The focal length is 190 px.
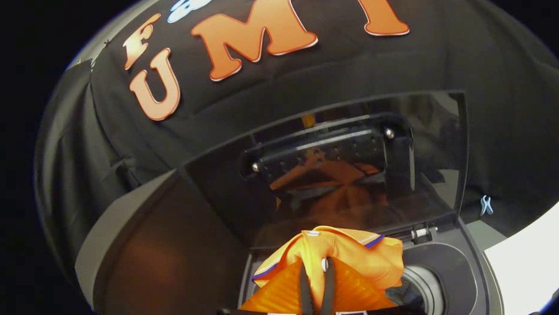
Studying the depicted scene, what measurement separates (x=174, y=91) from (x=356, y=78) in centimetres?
68.8

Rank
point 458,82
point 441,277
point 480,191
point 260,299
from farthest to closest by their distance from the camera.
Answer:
1. point 480,191
2. point 458,82
3. point 441,277
4. point 260,299

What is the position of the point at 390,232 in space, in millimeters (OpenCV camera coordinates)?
(179, 139, 255)

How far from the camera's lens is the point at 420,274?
0.702ft

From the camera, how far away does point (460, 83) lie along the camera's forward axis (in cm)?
42.4

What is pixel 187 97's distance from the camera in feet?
2.184

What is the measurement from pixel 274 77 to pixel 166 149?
0.619m

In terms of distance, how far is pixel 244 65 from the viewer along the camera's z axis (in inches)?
22.83

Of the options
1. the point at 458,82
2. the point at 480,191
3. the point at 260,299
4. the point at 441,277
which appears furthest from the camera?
the point at 480,191

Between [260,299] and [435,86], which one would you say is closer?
[260,299]

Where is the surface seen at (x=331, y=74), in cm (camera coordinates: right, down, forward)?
(14.9, -31.1, 54.9)

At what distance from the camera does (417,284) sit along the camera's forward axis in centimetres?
19.9

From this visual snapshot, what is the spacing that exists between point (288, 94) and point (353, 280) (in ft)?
2.018

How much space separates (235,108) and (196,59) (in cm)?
29.6

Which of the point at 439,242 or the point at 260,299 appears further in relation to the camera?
the point at 439,242

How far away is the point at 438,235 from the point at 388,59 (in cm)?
60.1

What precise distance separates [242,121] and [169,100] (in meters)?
0.370

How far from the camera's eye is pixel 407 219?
9.45 inches

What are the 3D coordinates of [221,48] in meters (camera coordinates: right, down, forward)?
(-0.232, -0.448, 0.555)

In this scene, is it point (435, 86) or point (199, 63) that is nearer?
point (435, 86)

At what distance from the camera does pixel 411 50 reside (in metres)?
0.435

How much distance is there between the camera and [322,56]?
0.525m

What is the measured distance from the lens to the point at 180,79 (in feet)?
2.070
